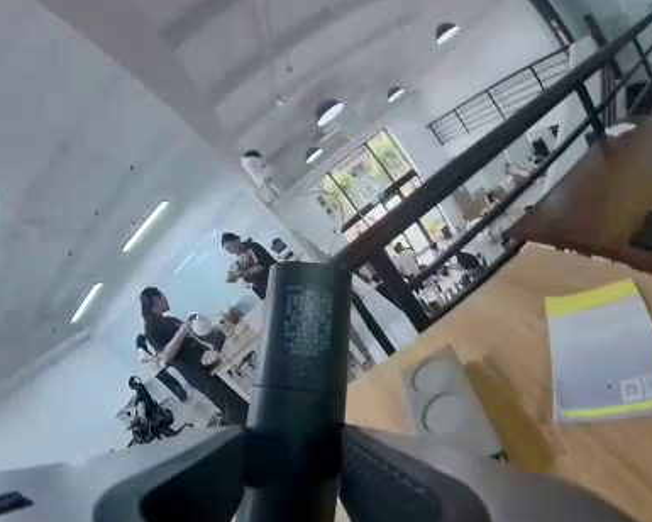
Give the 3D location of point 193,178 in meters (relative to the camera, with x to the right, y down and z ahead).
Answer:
(-2.570, -1.716, 4.697)

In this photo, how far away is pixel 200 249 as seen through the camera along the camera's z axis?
4.899 meters

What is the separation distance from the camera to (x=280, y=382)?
94mm

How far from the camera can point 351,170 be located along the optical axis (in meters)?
6.926

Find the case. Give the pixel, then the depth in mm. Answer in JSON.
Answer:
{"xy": [442, 395], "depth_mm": 383}

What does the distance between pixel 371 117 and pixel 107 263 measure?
23.992 feet

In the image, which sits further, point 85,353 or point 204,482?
point 85,353

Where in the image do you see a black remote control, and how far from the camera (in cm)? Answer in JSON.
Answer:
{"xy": [295, 383], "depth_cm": 9.4}

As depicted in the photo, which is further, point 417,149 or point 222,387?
point 417,149

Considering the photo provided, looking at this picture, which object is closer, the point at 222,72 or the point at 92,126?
the point at 92,126

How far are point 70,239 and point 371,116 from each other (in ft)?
24.200

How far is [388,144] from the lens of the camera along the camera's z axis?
681.3 cm

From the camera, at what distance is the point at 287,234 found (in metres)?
5.256

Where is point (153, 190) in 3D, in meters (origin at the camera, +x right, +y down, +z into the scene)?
(-3.124, -1.411, 4.127)

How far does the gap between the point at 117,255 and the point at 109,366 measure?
262.7 cm

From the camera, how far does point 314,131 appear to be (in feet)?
20.415

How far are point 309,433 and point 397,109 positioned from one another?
7.676 meters

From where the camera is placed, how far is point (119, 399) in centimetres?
400.7

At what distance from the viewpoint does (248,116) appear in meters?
4.198
